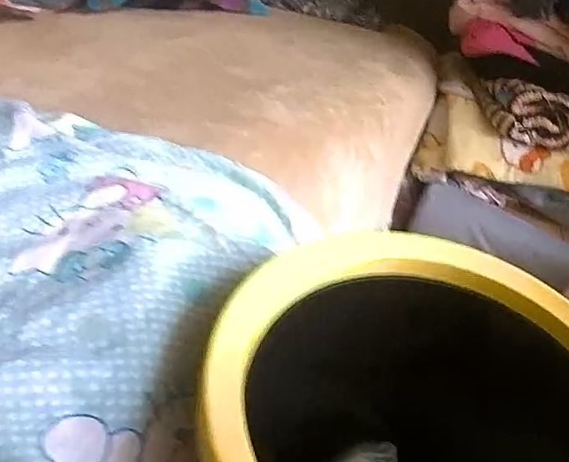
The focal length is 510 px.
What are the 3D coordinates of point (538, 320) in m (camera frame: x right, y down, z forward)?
(0.171, 0.055, 0.310)

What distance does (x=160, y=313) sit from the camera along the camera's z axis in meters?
0.254

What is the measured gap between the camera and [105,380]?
21.5 cm

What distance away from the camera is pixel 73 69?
627 mm

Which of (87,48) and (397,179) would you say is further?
(397,179)

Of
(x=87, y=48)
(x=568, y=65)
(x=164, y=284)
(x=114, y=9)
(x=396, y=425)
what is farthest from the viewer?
(x=114, y=9)

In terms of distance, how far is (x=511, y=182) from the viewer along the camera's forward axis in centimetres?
89.6

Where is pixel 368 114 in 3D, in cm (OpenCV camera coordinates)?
(10.8, -15.9, 66.4)

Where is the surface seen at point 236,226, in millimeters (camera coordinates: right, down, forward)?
(-33, -4, 351)

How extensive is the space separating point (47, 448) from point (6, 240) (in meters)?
0.152

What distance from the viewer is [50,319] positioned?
233 mm

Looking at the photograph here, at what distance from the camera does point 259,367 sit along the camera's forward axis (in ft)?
0.820

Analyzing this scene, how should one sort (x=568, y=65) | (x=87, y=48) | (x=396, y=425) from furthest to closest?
(x=568, y=65) → (x=87, y=48) → (x=396, y=425)

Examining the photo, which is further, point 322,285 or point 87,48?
point 87,48

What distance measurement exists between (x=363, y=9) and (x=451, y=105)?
52.3 centimetres

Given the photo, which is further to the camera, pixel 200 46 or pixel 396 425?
pixel 200 46

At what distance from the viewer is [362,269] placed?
309mm

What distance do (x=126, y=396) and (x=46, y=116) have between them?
0.967ft

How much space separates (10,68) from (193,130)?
1.186 feet

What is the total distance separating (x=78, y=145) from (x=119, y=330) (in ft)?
0.617

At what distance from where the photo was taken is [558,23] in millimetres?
790

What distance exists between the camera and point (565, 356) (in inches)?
11.65

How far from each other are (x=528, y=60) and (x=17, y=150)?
87.7 centimetres
